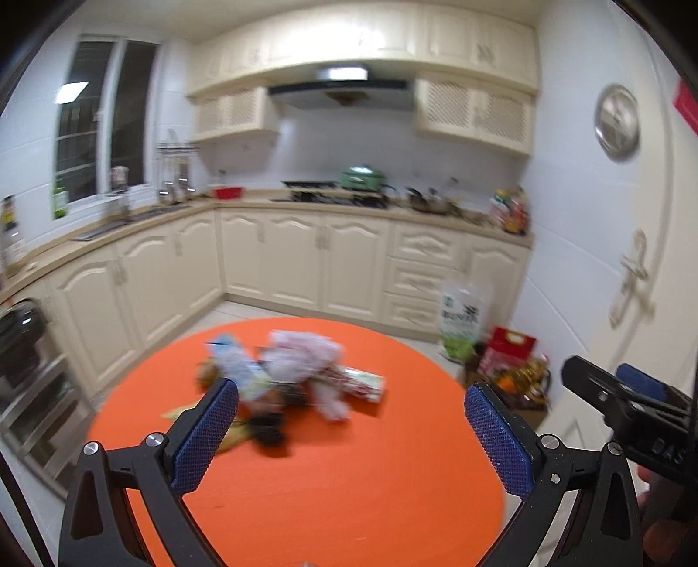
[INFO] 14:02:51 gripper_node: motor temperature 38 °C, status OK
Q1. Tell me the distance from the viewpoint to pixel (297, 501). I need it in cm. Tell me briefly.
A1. I'd say 20.2 cm.

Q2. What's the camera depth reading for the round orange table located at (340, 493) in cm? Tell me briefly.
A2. It's about 21.4 cm away.

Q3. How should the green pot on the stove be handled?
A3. Check whether it is hot first, then lift it by its handles and keep it level.

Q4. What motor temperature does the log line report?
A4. The log line reports a motor temperature of 38 °C.

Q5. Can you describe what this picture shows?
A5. A kitchen with cream cabinets along the walls, a stove under a range hood, and an orange surface in front with a pile of bags and other items on it, seen between two gripper fingers.

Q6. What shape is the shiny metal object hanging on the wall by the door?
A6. Round, like a disc

